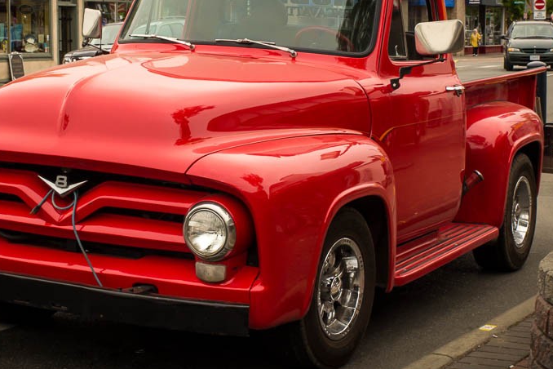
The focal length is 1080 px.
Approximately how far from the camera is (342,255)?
4950 millimetres

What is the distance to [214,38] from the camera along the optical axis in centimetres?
577

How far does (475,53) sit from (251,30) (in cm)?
5989

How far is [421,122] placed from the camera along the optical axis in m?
6.02

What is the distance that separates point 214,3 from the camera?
231 inches

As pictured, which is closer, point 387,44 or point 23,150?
point 23,150

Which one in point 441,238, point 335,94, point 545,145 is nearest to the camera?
point 335,94

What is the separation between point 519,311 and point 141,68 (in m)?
2.61

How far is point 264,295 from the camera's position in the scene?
428cm

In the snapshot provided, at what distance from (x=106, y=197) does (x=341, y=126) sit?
1.35 m

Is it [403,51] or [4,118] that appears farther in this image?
[403,51]

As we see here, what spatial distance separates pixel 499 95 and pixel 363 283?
10.2 ft

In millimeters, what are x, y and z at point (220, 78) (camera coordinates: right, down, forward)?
(-256, -484, 4953)

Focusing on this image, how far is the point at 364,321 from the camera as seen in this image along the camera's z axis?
17.1 feet

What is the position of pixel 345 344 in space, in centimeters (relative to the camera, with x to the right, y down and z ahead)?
(32, 74, 507)

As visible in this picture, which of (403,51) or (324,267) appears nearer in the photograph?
(324,267)

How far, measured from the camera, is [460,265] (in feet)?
25.6

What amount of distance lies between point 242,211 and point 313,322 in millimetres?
753

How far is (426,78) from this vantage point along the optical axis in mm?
6206

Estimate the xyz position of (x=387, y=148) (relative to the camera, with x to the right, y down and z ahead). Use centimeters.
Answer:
(58, -19, 564)

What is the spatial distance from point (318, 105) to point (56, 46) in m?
33.3

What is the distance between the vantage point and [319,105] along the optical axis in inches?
202

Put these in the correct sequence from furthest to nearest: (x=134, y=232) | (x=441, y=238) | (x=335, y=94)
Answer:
1. (x=441, y=238)
2. (x=335, y=94)
3. (x=134, y=232)
